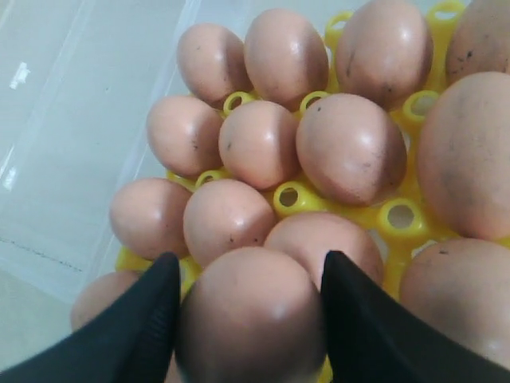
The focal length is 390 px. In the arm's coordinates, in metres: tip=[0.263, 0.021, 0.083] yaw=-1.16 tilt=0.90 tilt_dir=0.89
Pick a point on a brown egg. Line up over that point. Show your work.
Brown egg: at (252, 327)
Going straight down, the gripper lands at: (252, 280)
Offset right in the picture ≈ 0.012 m
Offset up in the picture ≈ -0.014 m
Picture right, in the arm's axes = (cos(yaw), sin(yaw)) = (cos(-1.16), sin(-1.16)) = (0.399, -0.917)
Picture up, in the arm's axes = (-sin(yaw), cos(yaw)) = (0.917, 0.399)
Move = offset right × picture right + offset up × picture up = 0.012 × (0.399, -0.917) + (-0.014) × (0.917, 0.399) = (-0.008, -0.017) m
Goal = tip + move = (0.263, 0.021) + (-0.008, -0.017) = (0.255, 0.004) m
Distance to move = √((-0.008)² + (-0.017)²) = 0.019 m
Lined up before the move (within 0.02 m)? 0.019 < 0.02, so yes
